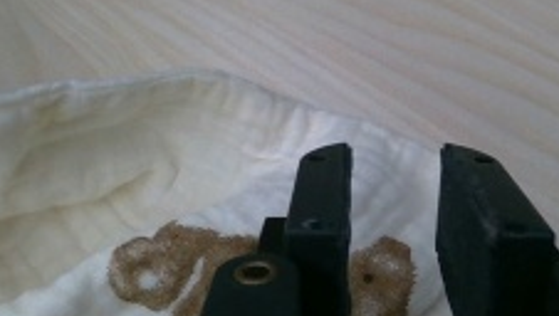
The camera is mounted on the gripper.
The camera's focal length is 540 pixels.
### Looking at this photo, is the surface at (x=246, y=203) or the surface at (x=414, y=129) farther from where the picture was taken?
surface at (x=414, y=129)

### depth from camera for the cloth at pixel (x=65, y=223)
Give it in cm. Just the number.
17.1

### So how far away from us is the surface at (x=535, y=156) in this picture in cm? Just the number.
16.0

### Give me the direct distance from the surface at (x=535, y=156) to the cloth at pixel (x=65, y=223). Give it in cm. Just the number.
14.6

